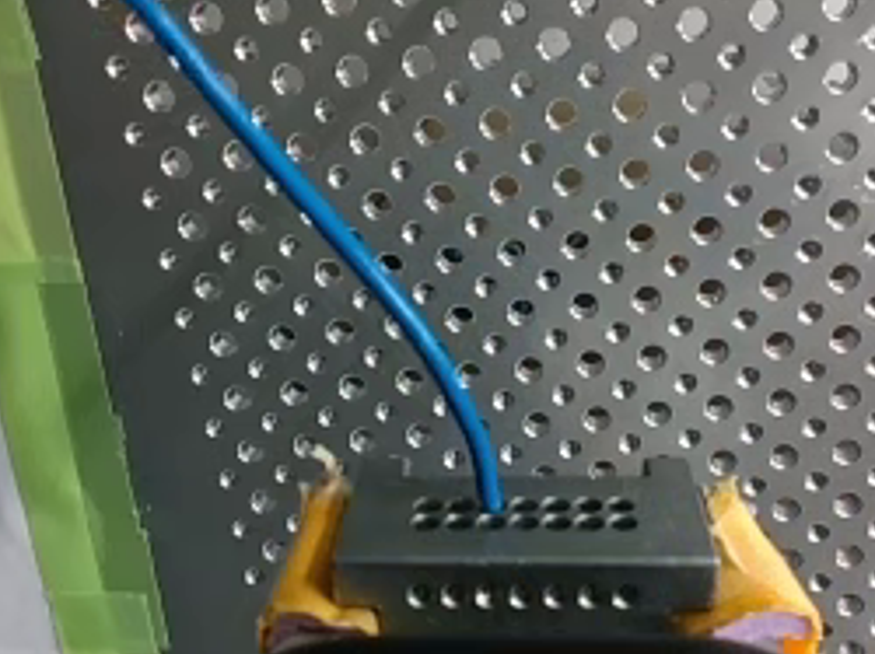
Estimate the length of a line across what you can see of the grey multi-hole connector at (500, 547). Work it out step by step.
True span ≈ 4.0 cm
Opposite edges: (337, 547), (712, 547)
Apparent span = 712 − 337 = 375 px
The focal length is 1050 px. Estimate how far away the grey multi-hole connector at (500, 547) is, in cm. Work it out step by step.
Depth = focal length × true span ÷ apparent span = 1050 × 4.0 ÷ 375 = 11.2 cm
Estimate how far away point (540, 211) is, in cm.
32.9
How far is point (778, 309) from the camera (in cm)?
33.1
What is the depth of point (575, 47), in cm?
30.6
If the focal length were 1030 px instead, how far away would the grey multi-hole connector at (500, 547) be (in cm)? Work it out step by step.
Depth = focal length × true span ÷ apparent span = 1030 × 4.0 ÷ 375 = 11.0 cm
